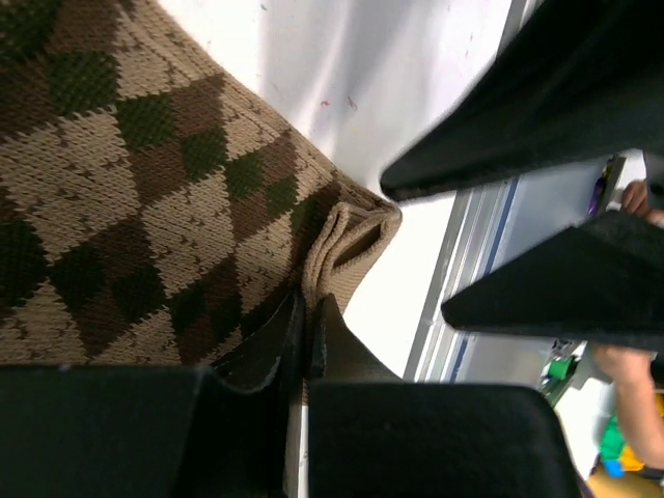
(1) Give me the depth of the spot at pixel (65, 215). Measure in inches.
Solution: 3
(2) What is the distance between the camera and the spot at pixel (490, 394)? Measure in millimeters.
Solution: 33
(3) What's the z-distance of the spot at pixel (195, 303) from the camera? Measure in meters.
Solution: 0.11
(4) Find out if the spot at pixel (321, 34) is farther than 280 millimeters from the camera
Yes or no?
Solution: no
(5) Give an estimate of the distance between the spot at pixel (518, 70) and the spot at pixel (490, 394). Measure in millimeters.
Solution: 105
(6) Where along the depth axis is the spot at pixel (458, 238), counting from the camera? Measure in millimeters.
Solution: 258
